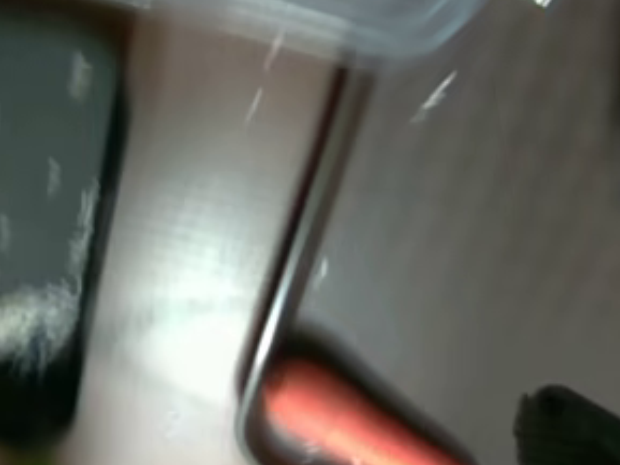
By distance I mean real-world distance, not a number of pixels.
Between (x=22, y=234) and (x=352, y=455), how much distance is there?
0.601ft

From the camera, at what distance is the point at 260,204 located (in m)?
0.30

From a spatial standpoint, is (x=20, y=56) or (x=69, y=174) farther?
(x=69, y=174)

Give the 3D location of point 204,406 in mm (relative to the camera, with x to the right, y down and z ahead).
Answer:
(-53, 85, 346)

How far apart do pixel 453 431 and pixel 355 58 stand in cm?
20.1

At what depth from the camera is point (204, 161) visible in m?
0.28

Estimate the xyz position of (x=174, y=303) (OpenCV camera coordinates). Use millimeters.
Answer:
(-62, 32, 317)

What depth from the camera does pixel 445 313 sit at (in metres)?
0.33

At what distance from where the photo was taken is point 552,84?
0.930ft

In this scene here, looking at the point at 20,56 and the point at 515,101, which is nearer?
the point at 20,56

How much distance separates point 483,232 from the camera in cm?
31.3

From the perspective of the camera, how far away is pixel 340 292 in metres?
0.32

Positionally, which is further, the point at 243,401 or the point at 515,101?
the point at 243,401

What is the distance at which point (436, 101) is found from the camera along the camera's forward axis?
281mm

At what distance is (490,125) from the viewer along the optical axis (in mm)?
289

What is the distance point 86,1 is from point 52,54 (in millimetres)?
25

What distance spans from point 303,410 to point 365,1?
0.649ft
